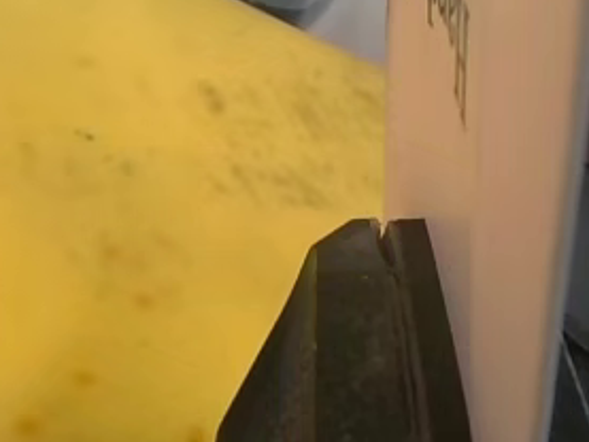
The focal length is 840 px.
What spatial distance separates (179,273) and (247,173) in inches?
2.36

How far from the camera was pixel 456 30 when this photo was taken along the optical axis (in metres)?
0.066

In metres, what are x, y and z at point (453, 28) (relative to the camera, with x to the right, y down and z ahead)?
(0.013, -0.016, 0.067)

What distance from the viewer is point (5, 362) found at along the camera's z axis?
0.182 meters

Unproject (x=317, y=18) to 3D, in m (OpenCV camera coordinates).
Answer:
(0.011, -0.103, 0.424)

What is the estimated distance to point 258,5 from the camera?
40.2 centimetres

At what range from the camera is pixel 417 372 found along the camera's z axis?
0.064 meters

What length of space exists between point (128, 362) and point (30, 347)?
0.071 feet

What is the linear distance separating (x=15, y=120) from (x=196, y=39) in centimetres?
10.5

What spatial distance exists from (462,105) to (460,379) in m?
0.021

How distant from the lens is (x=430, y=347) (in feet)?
0.216

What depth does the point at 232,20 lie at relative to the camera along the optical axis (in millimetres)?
361

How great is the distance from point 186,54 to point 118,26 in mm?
27

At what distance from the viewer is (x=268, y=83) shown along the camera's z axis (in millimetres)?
329

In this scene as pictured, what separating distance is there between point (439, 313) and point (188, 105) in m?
0.235

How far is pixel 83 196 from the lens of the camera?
0.234 m

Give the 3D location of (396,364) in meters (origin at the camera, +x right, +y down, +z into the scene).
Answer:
(0.008, 0.011, 0.066)

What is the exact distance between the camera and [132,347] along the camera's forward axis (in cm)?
20.1
